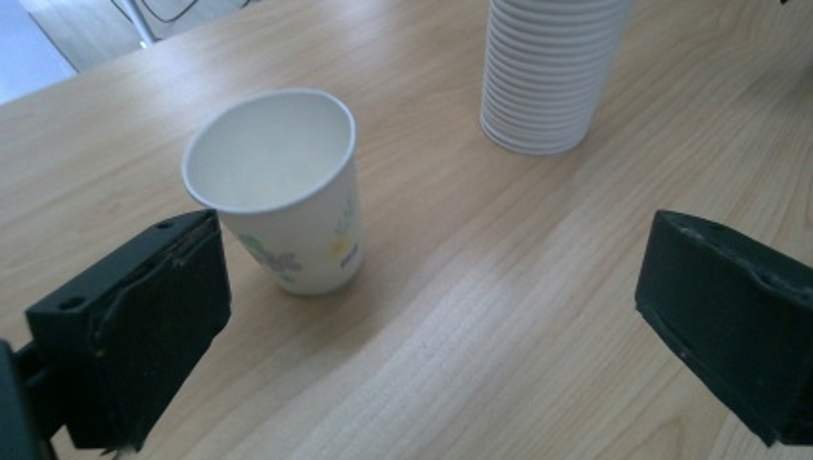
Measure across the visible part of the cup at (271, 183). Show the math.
Real size ~ 8.9 cm
Opposite edges: (264, 95), (279, 284)
Size in pixels = sqrt((279 - 264)**2 + (284 - 95)**2) = 190 px
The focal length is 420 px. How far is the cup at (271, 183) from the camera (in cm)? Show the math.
Distance from the camera = focal length * real size / size in pixels = 420 * 8.9 / 190 = 19.7 cm
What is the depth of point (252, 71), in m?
0.36
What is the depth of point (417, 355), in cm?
19.2
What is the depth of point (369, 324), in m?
0.20
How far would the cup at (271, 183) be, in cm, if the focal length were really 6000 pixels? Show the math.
Distance from the camera = focal length * real size / size in pixels = 6000 * 8.9 / 190 = 281.1 cm
